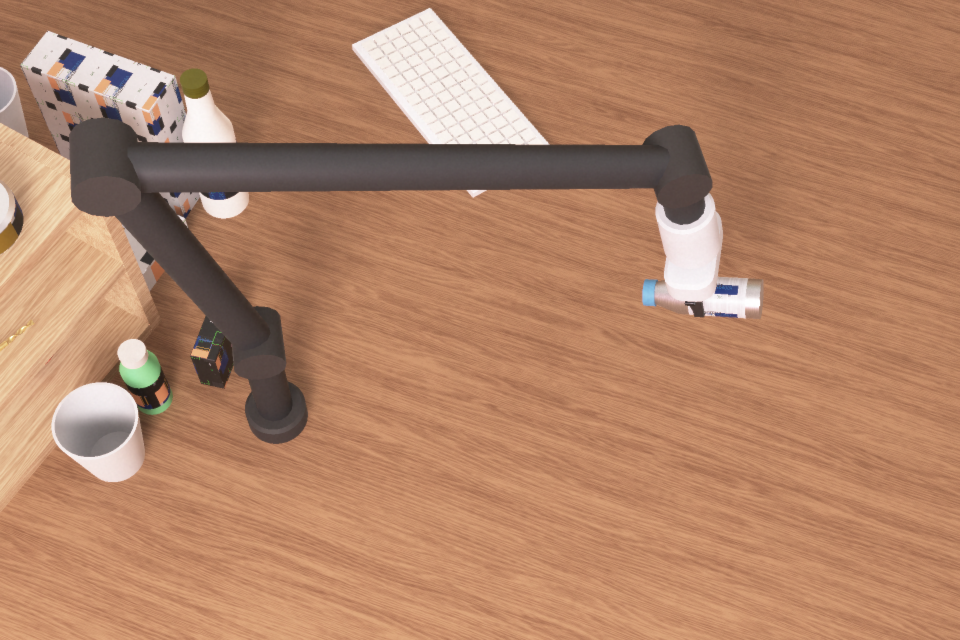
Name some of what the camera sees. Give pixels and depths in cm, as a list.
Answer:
- keyboard (443,86): 158.3 cm
- bottle (720,304): 126.8 cm

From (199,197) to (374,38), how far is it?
340 mm

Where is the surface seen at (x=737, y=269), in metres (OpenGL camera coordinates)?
(0.326, 0.064, -1.474)

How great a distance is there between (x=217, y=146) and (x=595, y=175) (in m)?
0.328

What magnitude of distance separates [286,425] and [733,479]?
0.512 meters

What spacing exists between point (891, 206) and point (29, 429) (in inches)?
43.52

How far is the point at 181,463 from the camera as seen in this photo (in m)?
1.320

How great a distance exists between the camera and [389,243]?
1.476 meters

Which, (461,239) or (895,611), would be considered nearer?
(895,611)

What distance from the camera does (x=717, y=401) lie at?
138.2cm

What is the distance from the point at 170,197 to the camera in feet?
4.744

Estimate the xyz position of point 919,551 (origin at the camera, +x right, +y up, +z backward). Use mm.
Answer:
(490, -258, -1299)

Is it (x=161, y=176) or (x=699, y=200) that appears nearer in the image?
(x=161, y=176)

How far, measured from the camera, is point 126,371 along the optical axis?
1.269m

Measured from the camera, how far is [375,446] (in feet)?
4.392

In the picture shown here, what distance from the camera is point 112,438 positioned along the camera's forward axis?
1.328 m

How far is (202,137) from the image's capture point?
53.27 inches

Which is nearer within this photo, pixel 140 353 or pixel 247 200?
pixel 140 353
